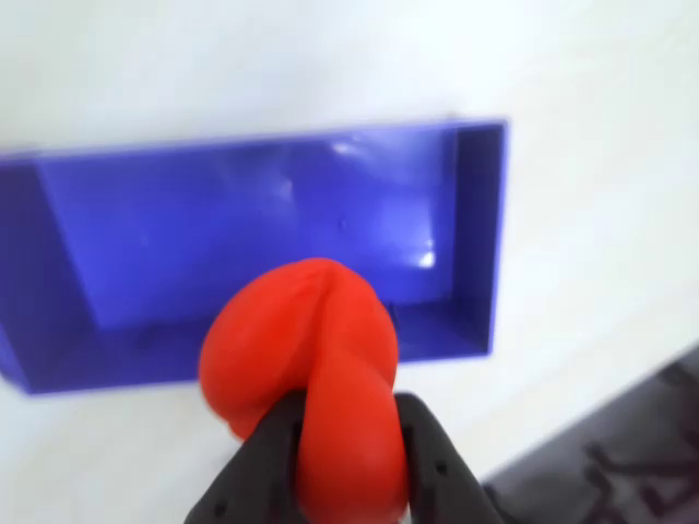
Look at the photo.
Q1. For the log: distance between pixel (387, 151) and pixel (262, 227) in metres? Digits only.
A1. 0.085

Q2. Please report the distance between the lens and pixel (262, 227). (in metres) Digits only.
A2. 0.225

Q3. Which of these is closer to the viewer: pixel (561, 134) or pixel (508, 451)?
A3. pixel (561, 134)

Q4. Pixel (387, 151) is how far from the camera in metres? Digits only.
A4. 0.221

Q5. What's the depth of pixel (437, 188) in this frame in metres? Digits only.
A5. 0.226

